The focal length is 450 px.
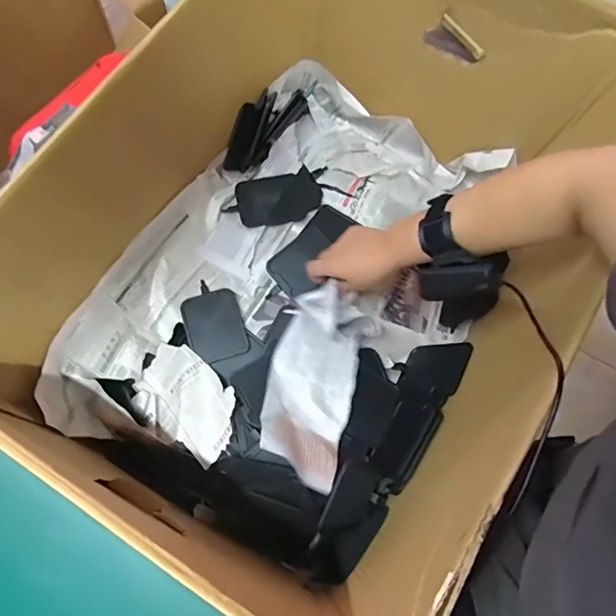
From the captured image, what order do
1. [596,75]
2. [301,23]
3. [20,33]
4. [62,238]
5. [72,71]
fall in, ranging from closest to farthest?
[62,238] < [596,75] < [301,23] < [20,33] < [72,71]

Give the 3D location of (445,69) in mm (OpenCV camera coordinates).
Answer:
(180, -319, 630)

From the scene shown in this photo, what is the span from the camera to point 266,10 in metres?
0.588

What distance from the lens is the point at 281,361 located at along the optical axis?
0.600m

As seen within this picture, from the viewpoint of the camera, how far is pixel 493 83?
61.7 centimetres

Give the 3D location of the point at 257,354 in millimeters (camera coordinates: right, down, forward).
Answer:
(-74, 66, 621)

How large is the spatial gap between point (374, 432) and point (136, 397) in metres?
0.320

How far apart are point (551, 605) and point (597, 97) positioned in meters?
0.550

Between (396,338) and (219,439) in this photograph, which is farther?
(396,338)

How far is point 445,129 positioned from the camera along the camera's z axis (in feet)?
2.333

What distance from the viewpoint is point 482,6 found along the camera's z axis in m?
0.535

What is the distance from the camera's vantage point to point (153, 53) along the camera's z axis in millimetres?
473

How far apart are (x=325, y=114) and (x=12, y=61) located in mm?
839

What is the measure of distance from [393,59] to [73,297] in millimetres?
535

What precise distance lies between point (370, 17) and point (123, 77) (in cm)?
34.4

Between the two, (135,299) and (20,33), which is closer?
(135,299)

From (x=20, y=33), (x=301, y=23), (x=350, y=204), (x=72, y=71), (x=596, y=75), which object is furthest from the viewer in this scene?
(x=72, y=71)

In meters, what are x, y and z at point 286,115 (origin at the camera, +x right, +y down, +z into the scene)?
(-0.038, -0.299, 0.710)

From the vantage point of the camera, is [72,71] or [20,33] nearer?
[20,33]

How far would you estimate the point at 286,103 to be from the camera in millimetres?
704

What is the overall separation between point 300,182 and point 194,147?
17.7 cm

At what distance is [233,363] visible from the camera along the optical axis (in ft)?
2.006

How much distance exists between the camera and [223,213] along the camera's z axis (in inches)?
27.25
